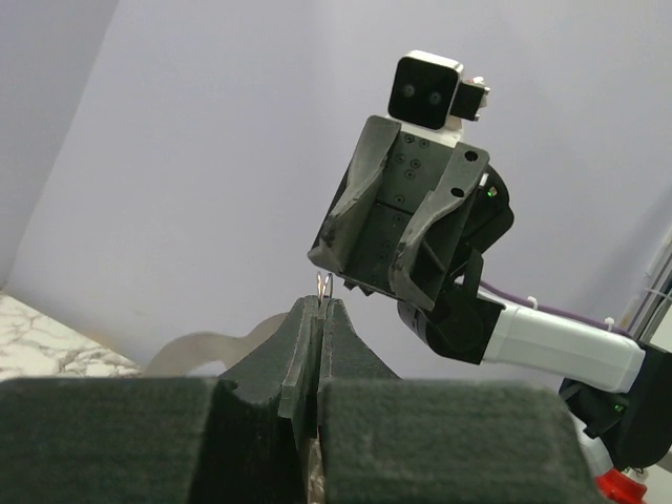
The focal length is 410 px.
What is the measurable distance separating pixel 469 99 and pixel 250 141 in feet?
1.71

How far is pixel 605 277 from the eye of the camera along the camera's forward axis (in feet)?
2.28

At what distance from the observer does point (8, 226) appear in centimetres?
72.4

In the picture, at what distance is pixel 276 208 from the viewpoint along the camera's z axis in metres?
0.73

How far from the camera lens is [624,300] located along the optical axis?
69.7 centimetres

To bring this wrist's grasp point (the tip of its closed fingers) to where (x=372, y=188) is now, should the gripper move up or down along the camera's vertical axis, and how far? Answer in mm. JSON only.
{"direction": "up", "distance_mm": 56}

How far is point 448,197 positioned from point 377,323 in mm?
525

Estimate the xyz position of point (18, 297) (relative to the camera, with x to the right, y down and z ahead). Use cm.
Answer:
(-61.4, 7.8, 77.7)

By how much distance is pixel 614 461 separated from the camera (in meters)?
0.40

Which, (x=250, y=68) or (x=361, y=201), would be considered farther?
(x=250, y=68)

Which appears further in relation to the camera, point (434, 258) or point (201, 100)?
point (201, 100)

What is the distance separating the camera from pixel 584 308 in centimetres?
70.2

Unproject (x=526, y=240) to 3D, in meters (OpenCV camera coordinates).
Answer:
(0.319, -0.027, 0.698)

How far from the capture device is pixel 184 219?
741 millimetres

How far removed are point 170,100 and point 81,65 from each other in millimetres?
156

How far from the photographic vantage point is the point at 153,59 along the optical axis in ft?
2.35

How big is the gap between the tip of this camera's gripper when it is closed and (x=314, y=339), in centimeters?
4.5

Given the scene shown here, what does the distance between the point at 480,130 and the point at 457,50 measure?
13.7 centimetres

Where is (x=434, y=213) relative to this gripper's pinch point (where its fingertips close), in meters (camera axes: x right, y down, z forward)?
(0.054, -0.041, 0.057)

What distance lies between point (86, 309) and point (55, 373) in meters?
0.18

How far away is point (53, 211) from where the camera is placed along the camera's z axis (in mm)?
759

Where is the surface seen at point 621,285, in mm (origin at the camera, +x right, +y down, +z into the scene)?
(480, 48, 694)

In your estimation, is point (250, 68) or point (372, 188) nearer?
point (372, 188)

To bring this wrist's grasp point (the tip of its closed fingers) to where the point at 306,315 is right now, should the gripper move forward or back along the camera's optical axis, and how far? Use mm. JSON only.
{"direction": "back", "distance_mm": 27}

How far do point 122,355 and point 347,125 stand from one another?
0.58m
